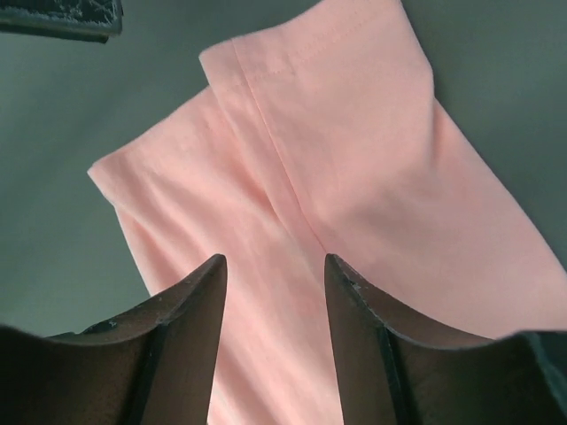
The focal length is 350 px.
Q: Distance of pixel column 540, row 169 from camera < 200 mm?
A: yes
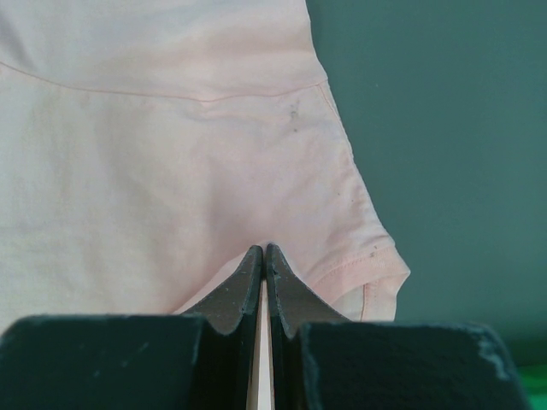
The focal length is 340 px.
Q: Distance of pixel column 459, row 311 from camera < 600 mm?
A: yes
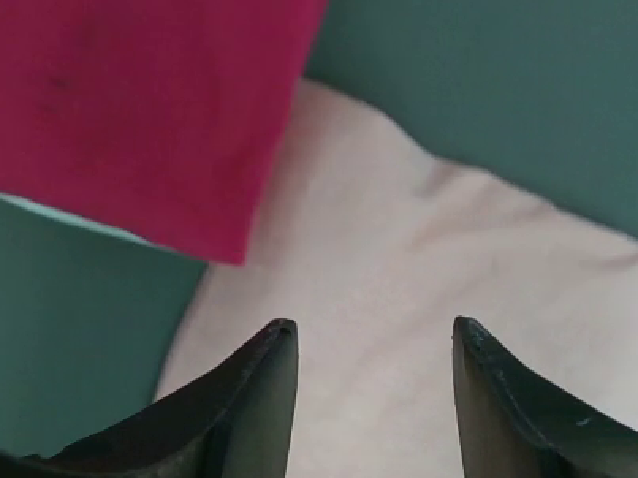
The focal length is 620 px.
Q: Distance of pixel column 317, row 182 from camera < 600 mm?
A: yes
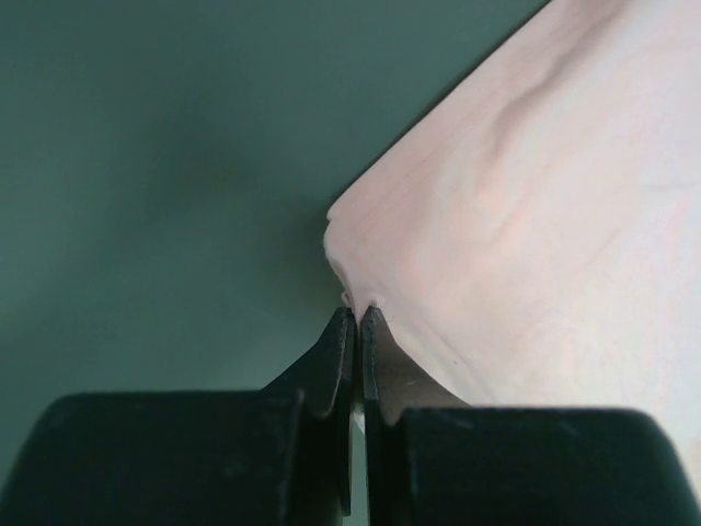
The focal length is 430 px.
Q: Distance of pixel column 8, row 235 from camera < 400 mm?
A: yes
